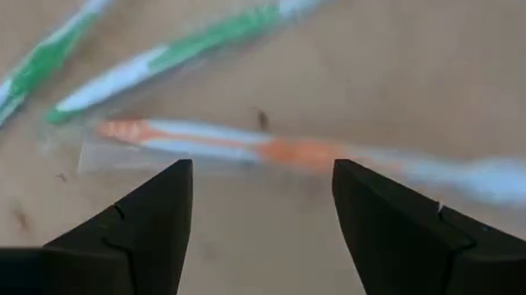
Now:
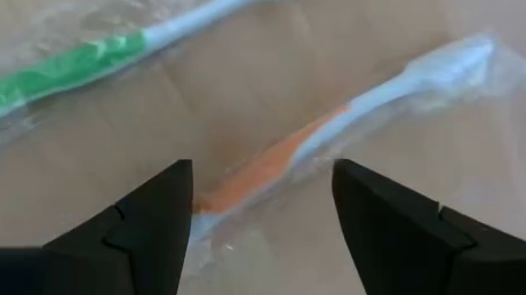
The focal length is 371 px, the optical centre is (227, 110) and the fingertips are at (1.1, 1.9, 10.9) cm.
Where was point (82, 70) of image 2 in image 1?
[237, 30]
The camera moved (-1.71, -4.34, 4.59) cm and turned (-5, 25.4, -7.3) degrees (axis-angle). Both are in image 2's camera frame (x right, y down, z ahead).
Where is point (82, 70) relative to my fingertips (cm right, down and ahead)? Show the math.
Same point in image 1: (237, 30)
Lens distortion: small
Corrected for the turn = (237, 30) rotated by (5, -25.4, 7.3) degrees = (76, -23)
Disparity in y = -23 - 70 = -93 px
Pixels from centre = -23 - 110 = -133 px
Depth = (focal length * move down - pixels from centre * move ahead) / disparity = (371 * (-4.34) - (-133) * 4.59) / (-93) = (-1610.14 - (-610.47)) / (-93) = -999.67 / (-93) = 10.7 cm
Right of the camera = (x - centre x) * depth / focal length = (82 - 227) * 10.7 / 371 = -4.2 cm
Down from the camera = (y - centre y) * depth / focal length = (70 - 110) * 10.7 / 371 = -1.2 cm
Offset = (right, down, depth) - fingertips = (-4.2, -1.2, 10.7) - (1.1, 1.9, 10.9) = (-5.3, -3.1, -0.2) cm
Would the fingertips close on that exact spot? no
